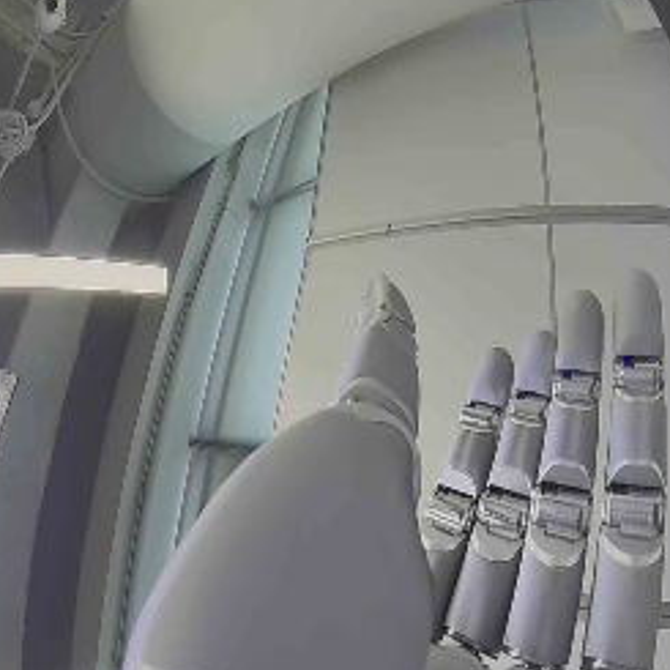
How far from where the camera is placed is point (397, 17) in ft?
3.805

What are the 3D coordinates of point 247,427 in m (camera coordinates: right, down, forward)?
(-0.444, 0.365, 1.816)

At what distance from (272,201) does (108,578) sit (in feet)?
6.143

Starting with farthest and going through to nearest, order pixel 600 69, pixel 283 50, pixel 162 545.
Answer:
pixel 162 545 > pixel 283 50 > pixel 600 69

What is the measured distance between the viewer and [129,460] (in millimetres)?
1590

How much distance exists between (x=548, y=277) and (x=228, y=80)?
1339mm

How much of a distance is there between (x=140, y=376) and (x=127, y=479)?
0.407 metres

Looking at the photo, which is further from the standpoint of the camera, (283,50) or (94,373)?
(94,373)

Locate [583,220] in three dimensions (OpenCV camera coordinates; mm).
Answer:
(657, -277, 859)

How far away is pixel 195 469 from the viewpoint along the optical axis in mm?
1915

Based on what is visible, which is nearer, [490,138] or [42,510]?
[490,138]

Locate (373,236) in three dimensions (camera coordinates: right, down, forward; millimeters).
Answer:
(122, -262, 1222)

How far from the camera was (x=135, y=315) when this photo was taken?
6.368 ft

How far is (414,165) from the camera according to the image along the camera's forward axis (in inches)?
47.83

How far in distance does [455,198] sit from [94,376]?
6.035 feet

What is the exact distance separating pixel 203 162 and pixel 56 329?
1.006 m

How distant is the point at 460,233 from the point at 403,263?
0.189 m

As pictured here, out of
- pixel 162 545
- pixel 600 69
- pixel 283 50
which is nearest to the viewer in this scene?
pixel 600 69

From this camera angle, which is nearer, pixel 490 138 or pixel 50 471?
pixel 490 138

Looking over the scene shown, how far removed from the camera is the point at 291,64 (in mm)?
1353

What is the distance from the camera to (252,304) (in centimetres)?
206.0

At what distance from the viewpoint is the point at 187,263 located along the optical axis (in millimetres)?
1901

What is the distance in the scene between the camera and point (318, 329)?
1.240 metres
